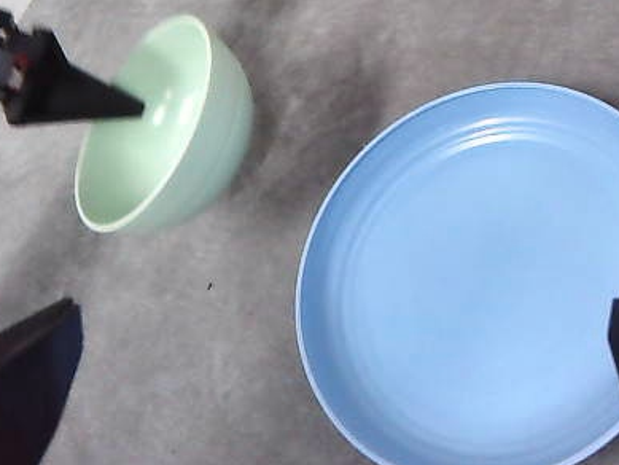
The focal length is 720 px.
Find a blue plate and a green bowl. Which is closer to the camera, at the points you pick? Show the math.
Blue plate: at (476, 244), depth ~ 36.5 cm
Green bowl: at (150, 169), depth ~ 48.0 cm
Depths: 36.5 < 48.0
Closer: blue plate
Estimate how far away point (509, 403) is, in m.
0.32
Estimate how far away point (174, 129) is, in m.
0.48
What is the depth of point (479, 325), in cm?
34.4
